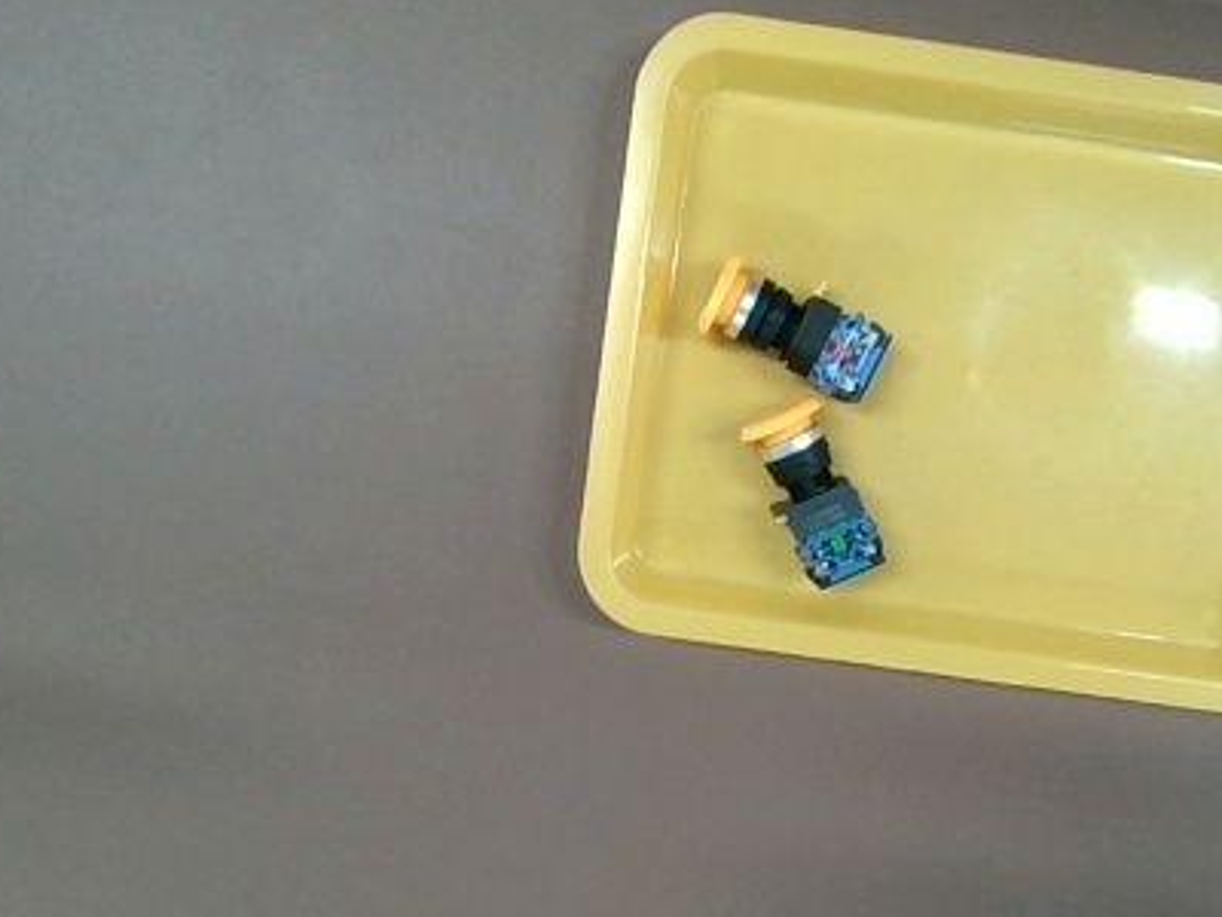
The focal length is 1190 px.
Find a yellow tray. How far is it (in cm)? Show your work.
Position in the image: (1147, 450)
Edges: (949, 678), (1037, 58)
Span in the image = sqrt((1037 - 949)^2 + (678 - 58)^2) = 626 px
Actual span: about 27.0 cm
Depth = focal length * actual span / span in the image = 1190 * 27.0 / 626 = 51.3 cm
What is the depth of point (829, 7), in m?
0.51
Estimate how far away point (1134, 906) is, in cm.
57.1
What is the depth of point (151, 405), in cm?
54.4
